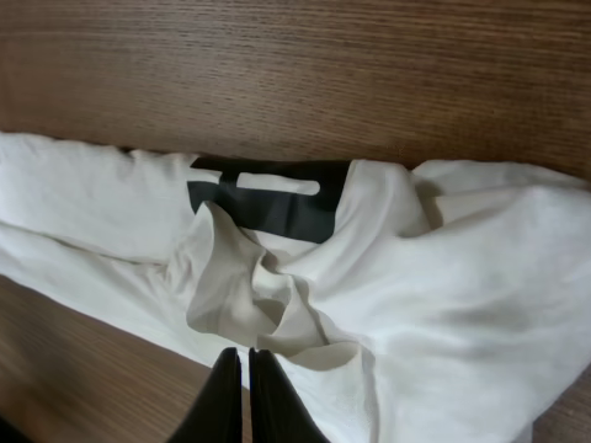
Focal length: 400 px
1. Between the spot at [49, 256] and the spot at [516, 21], which is further from where the shot was taken?
spot at [49, 256]
2. Who is nearer to the camera, the spot at [192, 293] or the spot at [63, 372]?
spot at [192, 293]
3. Measure how far the spot at [182, 54] and the spot at [175, 144] are from each other. (Unit: inches)
2.0
4. Now find how far the spot at [516, 21] is from the spot at [420, 275]. (Unit: inches)
4.0
5. how far is it the spot at [63, 372] to the spot at [49, 256]
(Unit: inches)
5.9
